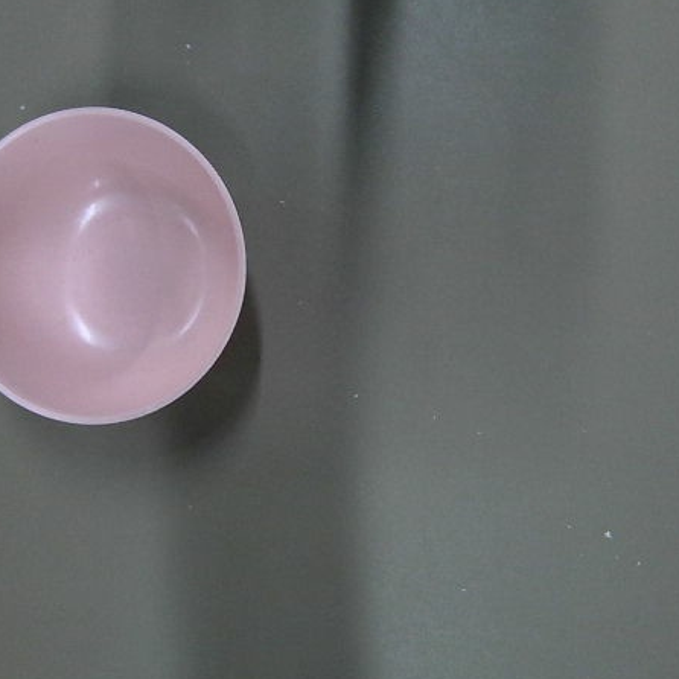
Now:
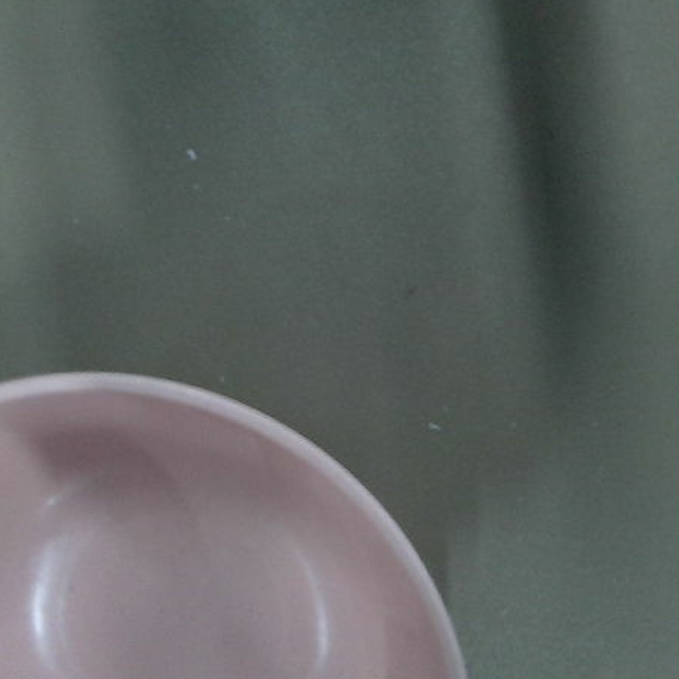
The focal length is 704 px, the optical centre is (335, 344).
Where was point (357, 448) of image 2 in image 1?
[243, 206]
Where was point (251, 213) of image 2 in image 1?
[212, 79]
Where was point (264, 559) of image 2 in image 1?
[186, 252]
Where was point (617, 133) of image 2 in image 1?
[399, 67]
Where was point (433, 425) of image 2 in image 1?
[282, 200]
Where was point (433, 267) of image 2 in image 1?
[296, 120]
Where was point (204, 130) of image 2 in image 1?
[196, 34]
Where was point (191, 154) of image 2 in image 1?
[188, 45]
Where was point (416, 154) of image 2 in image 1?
[298, 62]
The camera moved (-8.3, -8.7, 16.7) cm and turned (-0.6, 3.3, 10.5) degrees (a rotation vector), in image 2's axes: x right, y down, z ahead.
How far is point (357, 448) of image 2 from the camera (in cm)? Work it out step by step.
Same point in image 1: (243, 206)
Lens distortion: small
Corrected for the turn = (243, 206) rotated by (0.6, -3.3, -10.5) degrees = (177, 220)
Shift in y = 220 - 448 = -228 px
Pixels from centre = 220 - 344 = -124 px
Depth = (focal length * move down - pixels from centre * move ahead) / shift = (704 * (-8.7) - (-124) * 16.7) / (-228) = (-6124.8 - (-2070.8)) / (-228) = -4054 / (-228) = 17.8 cm
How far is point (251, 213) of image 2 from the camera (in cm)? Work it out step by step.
Same point in image 1: (212, 79)
Lens distortion: small
Corrected for the turn = (212, 79) rotated by (0.6, -3.3, -10.5) degrees = (121, 98)
Shift in x = 121 - 251 = -130 px
Pixels from centre = 121 - 335 = -214 px
Depth = (focal length * move right - pixels from centre * move ahead) / shift = (704 * (-8.3) - (-214) * 16.7) / (-130) = (-5843.2 - (-3573.8)) / (-130) = -2269.4 / (-130) = 17.5 cm
